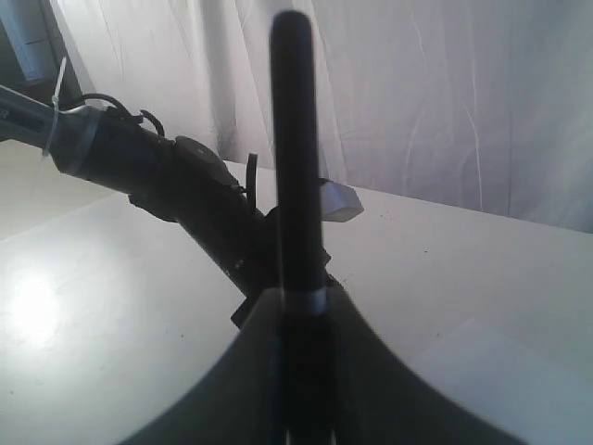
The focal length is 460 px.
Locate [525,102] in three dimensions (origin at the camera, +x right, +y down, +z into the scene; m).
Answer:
(0.342, -0.149, 0.684)

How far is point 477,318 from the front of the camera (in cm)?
50.6

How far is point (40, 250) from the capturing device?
0.920 metres

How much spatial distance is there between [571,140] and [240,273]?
52.5 cm

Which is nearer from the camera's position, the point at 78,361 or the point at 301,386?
the point at 301,386

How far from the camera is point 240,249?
0.422 m

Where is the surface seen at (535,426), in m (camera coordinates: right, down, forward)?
(0.196, 0.183, 0.377)

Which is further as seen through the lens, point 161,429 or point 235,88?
point 235,88

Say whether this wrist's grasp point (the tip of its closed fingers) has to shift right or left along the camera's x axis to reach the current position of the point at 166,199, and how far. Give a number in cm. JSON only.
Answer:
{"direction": "left", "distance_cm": 12.4}

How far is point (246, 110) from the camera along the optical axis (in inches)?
50.10

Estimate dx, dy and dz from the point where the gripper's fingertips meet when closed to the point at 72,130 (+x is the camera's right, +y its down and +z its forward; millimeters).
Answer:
(-193, -96, 276)

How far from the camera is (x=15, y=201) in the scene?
4.226 feet

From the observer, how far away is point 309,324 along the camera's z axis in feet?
0.313

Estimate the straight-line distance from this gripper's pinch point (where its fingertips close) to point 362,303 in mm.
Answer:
465

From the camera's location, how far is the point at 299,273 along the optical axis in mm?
95

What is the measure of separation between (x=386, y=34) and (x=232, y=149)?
70.9 cm

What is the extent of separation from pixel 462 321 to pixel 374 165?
0.509 m

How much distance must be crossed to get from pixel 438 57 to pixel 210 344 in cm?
57.3

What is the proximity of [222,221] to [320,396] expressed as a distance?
34.0 centimetres

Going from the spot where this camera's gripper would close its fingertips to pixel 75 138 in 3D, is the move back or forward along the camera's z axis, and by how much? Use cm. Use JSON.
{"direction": "forward", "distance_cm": 27.6}

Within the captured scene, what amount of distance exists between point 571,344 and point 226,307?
0.397 meters

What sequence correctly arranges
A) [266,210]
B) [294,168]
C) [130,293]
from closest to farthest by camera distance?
[294,168] < [130,293] < [266,210]

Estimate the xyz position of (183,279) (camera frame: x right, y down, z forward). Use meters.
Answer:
(-0.172, 0.118, 0.706)

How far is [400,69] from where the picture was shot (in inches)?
32.63

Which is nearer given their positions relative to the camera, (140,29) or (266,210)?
(266,210)

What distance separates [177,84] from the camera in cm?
152.1

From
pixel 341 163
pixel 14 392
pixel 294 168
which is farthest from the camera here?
pixel 341 163
